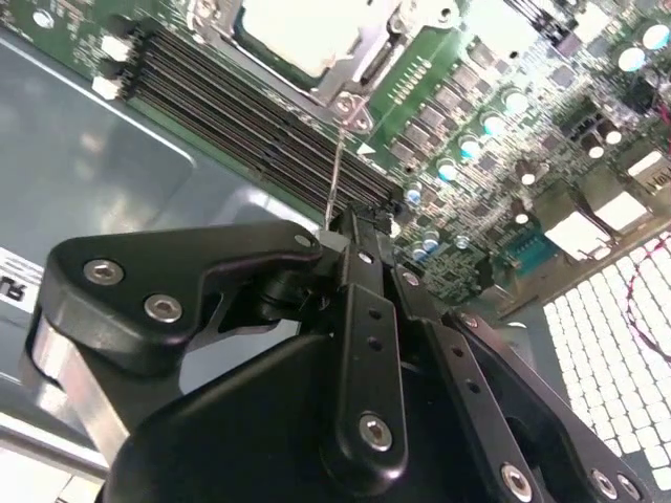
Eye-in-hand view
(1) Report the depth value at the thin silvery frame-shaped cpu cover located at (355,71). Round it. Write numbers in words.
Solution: seventeen centimetres
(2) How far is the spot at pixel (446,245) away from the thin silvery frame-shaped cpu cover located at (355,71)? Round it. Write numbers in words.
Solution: eleven centimetres
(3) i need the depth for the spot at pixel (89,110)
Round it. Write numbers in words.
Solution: twenty centimetres
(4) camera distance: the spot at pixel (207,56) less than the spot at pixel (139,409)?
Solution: no
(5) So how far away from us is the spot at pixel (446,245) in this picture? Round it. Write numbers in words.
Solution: twenty-three centimetres
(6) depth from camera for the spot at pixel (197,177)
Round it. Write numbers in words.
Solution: twenty-one centimetres
